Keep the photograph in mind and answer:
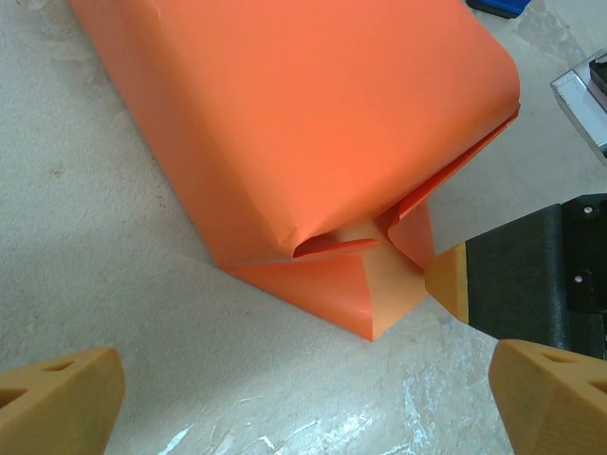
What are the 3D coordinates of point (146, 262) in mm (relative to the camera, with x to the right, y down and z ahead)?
(-65, 16, 157)

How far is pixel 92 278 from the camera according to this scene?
0.147m

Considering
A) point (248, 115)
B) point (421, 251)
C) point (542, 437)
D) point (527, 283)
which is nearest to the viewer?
point (542, 437)

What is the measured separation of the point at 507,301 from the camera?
0.146 m

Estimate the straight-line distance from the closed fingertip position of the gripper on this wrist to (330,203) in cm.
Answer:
4.7

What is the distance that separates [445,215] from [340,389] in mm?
128

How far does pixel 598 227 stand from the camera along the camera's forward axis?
0.132m

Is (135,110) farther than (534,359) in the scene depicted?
Yes

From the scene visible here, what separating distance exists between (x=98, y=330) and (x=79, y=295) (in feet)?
0.052

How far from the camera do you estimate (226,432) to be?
0.152 meters

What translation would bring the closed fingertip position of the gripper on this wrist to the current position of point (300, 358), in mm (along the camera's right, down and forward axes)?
(-1, 29, 80)

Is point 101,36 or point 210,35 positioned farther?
point 101,36

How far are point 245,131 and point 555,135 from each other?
320mm

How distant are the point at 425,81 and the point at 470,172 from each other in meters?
0.135

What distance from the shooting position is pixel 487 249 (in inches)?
6.02

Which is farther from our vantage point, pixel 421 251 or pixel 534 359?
pixel 421 251

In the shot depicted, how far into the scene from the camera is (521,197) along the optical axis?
275 mm

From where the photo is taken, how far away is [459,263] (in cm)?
16.1

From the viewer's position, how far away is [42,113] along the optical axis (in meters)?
0.156

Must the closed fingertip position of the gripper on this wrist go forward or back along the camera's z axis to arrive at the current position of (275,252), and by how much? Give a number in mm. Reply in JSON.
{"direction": "forward", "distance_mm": 18}

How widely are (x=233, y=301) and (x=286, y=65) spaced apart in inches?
4.03

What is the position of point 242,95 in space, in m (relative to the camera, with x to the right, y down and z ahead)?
(-0.018, -0.040, 0.113)

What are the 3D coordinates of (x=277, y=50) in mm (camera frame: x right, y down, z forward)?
(-7, -57, 121)

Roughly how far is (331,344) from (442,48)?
14.3 cm

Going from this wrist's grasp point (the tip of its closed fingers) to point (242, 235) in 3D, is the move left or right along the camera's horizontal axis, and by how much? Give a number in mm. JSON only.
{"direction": "left", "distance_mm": 20}

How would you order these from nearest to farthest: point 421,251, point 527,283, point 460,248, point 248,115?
point 248,115 < point 527,283 < point 460,248 < point 421,251

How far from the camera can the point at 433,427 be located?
19.3 cm
